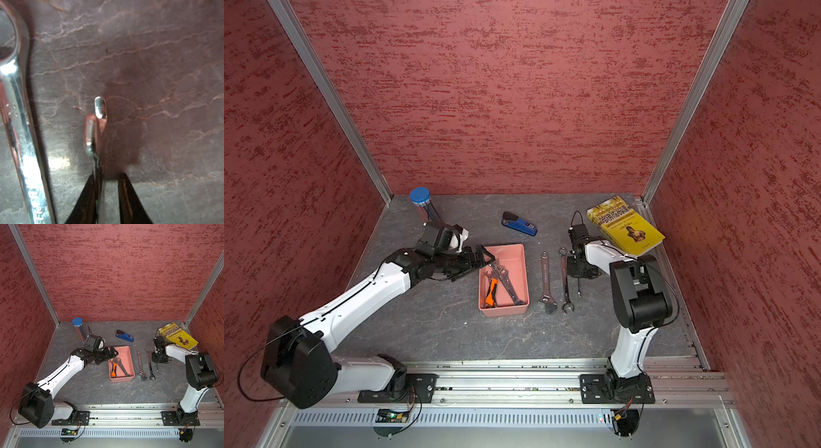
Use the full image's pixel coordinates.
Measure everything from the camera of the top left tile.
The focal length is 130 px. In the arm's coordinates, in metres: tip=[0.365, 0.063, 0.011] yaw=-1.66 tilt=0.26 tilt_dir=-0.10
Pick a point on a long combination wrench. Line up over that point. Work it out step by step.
Long combination wrench: at (12, 108)
Where the gripper would land: (106, 181)
Gap right in the picture ≈ -0.061 m
Gap up in the picture ≈ 0.053 m
Picture right, in the arm's axes = (cos(yaw), sin(yaw)) = (cos(-1.66), sin(-1.66)) = (-0.089, -0.996)
Picture up, in the arm's axes = (-sin(yaw), cos(yaw)) = (0.996, -0.089)
Move = gap right × picture right + gap up × picture up = -0.061 × (-0.089, -0.996) + 0.053 × (0.996, -0.089) = (0.058, 0.056) m
New position = tip + move = (0.365, 0.063) + (0.058, 0.056) = (0.423, 0.119) m
Length of the move = √(0.058² + 0.056²) = 0.081 m
Lined up already (within 0.02 m)? 0.081 ≥ 0.02, so no
